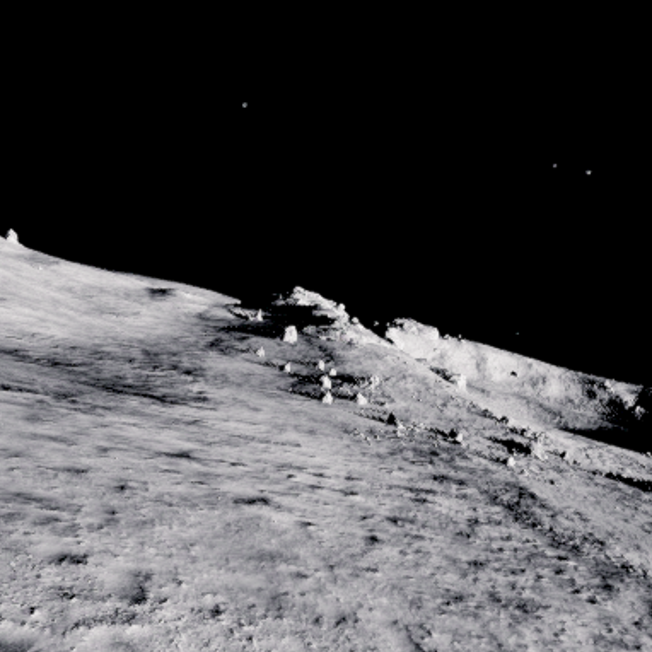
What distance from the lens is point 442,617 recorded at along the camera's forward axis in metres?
10.5

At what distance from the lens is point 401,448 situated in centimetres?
3656

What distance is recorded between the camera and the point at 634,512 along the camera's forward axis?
37691mm

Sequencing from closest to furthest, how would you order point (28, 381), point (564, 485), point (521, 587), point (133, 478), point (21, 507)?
point (21, 507)
point (133, 478)
point (521, 587)
point (28, 381)
point (564, 485)

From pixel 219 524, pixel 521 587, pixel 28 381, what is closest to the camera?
pixel 219 524

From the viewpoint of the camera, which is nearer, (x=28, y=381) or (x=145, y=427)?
(x=145, y=427)

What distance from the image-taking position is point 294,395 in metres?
51.3

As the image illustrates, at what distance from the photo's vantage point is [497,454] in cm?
4884

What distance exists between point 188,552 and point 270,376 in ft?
179

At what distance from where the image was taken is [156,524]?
9685mm

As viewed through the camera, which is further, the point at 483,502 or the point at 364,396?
the point at 364,396

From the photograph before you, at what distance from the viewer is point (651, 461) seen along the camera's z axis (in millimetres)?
84252

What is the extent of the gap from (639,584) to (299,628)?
50.6 ft

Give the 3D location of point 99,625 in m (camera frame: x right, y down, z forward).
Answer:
(-2.38, 3.07, 6.05)

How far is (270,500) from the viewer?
46.5ft

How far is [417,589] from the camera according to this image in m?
11.4

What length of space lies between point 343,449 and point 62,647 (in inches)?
948

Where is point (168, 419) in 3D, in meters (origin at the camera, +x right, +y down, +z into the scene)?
(-6.22, 3.53, 21.64)

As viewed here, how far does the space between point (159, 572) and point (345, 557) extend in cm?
492

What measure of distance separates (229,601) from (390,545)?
6.91 m

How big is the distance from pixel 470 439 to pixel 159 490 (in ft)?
152

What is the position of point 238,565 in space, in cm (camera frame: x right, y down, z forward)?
(-145, 375, 931)

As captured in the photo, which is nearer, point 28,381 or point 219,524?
point 219,524
